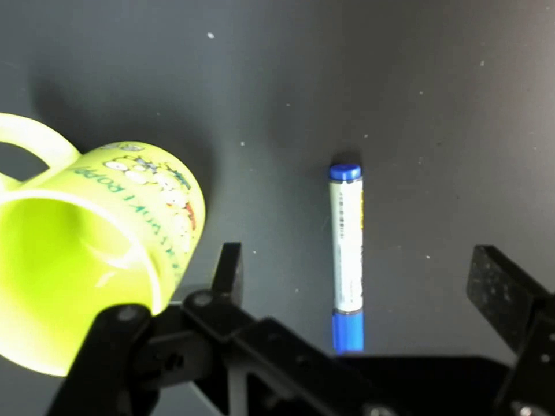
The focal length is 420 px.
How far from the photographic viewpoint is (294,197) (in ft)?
0.831

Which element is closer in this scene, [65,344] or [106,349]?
[106,349]

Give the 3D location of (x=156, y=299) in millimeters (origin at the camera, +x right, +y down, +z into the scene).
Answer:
(-49, 37, 171)

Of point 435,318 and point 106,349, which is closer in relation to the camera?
point 106,349

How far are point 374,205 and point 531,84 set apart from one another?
0.105m

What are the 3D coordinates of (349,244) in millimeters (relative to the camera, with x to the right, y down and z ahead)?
(42, 21, 245)

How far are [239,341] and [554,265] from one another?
252 mm

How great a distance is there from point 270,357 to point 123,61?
19.8 cm

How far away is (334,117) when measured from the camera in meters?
0.237

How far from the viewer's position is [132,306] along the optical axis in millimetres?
109

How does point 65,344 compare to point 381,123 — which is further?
point 381,123

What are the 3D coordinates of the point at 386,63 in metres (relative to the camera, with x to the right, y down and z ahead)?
(0.058, -0.077, 0.226)

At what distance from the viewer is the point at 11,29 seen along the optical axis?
22.5 centimetres

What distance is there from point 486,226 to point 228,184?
0.158 m

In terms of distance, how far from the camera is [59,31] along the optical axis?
0.737ft

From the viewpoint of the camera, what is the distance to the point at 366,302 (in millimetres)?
277

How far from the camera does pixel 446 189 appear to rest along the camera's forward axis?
24.9 centimetres

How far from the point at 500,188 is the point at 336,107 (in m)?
0.109

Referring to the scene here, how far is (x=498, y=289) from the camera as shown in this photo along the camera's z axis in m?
0.138

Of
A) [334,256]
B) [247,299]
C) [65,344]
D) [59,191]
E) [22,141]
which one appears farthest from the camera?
[247,299]

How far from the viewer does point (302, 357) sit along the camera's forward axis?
8.6cm

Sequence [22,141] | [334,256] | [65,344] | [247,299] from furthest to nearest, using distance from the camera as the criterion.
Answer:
[247,299] → [334,256] → [22,141] → [65,344]
